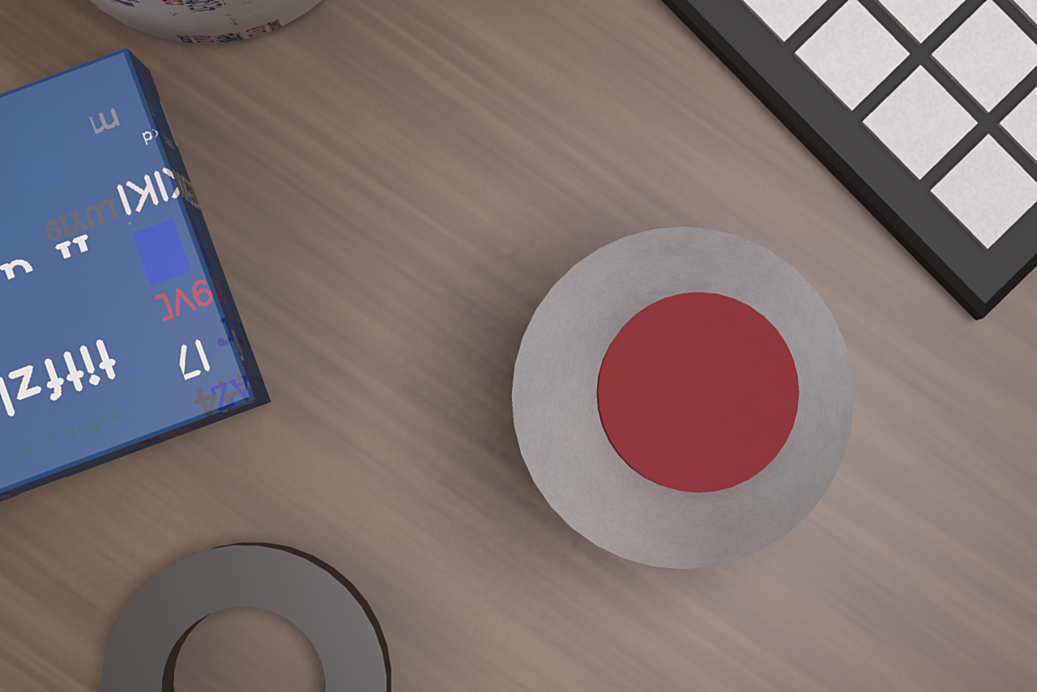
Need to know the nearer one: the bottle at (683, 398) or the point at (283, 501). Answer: the bottle at (683, 398)
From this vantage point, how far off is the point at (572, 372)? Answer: 46.0 cm
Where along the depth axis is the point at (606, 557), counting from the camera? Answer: 58.3 cm
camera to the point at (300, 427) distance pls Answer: 58.5 cm
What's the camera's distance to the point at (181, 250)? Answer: 55.1 cm
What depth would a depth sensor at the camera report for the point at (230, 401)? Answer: 55.0 cm
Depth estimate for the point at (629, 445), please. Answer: 43.2 cm
